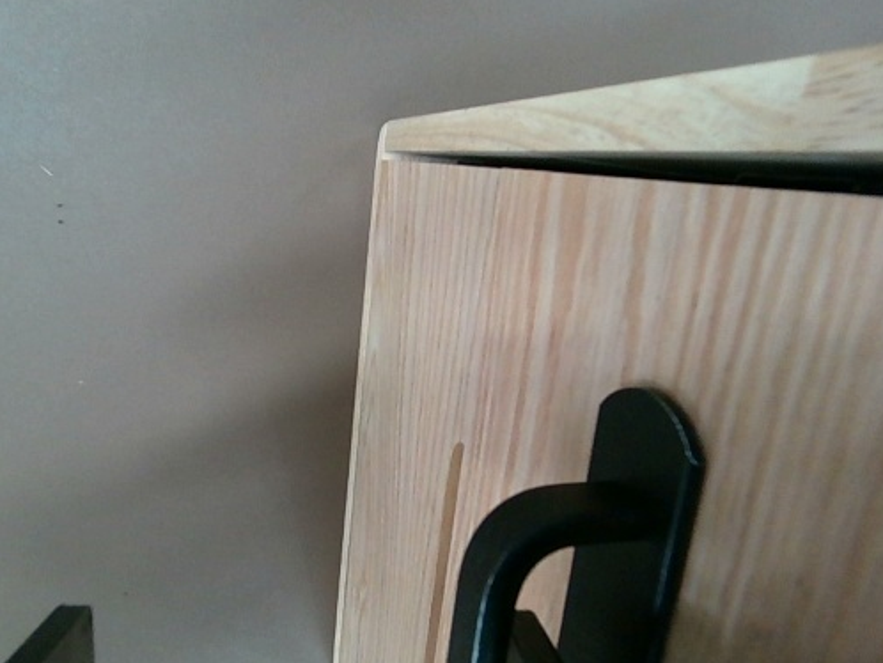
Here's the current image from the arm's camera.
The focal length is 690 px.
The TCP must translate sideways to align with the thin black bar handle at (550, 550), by 50 mm to the right.
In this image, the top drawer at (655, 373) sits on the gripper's right.
